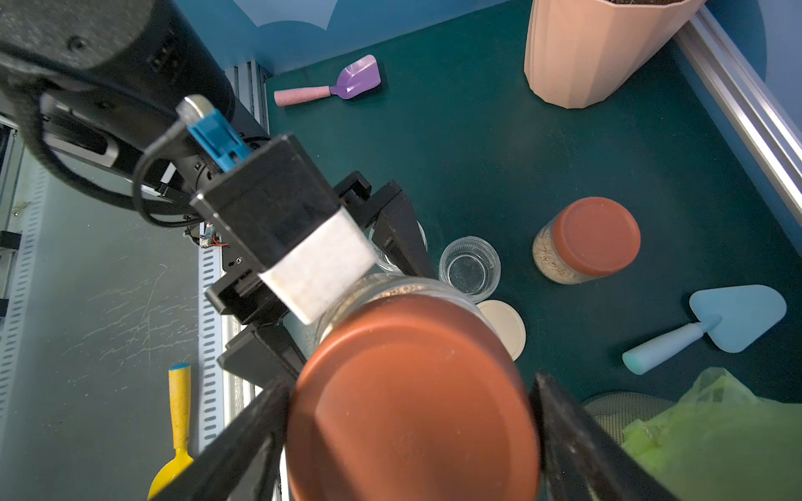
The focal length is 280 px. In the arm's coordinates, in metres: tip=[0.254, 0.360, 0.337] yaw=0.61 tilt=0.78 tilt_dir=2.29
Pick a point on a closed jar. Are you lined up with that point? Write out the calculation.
Closed jar: at (590, 240)
Spot straight below the gripper: (403, 394)
Error right in the picture ≈ 0.183 m
Error up in the picture ≈ 0.108 m
Picture right, in the arm's axes = (cos(yaw), sin(yaw)) = (cos(0.61), sin(0.61)) = (0.820, 0.573)
Picture up, in the arm's axes = (-sin(yaw), cos(yaw)) = (-0.573, 0.820)
Move = error right × picture right + error up × picture up = 0.183 × (0.820, 0.573) + 0.108 × (-0.573, 0.820) = (0.088, 0.193) m
Target = tip + move = (0.254, 0.360) + (0.088, 0.193) = (0.342, 0.553) m
Distance to move = √(0.088² + 0.193²) = 0.212 m
Lined up (within 0.02 m)? 0.212 ≥ 0.02, so no
